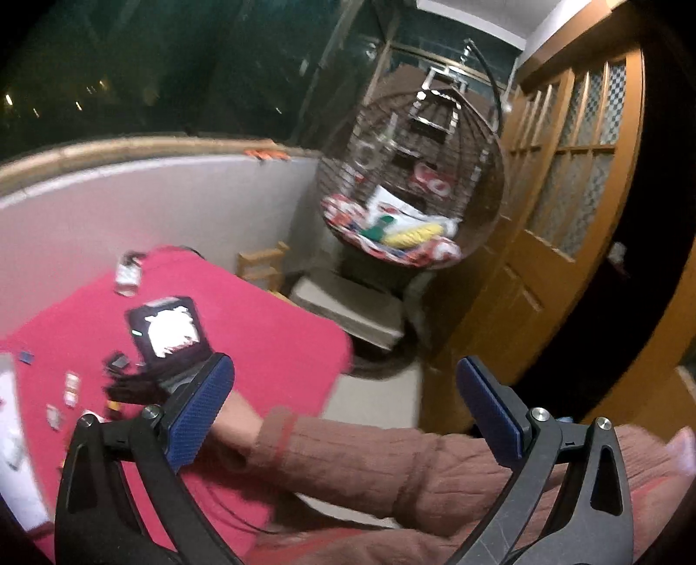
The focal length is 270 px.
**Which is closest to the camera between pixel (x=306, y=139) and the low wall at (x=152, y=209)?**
The low wall at (x=152, y=209).

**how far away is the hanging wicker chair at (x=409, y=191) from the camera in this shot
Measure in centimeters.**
About 160.6 cm.

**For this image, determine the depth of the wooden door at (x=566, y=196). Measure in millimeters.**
About 894 mm.

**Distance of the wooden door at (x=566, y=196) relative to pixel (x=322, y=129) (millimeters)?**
About 1426 mm.

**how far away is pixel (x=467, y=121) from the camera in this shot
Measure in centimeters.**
About 138.6 cm.

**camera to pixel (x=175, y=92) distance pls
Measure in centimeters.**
About 49.9 cm.

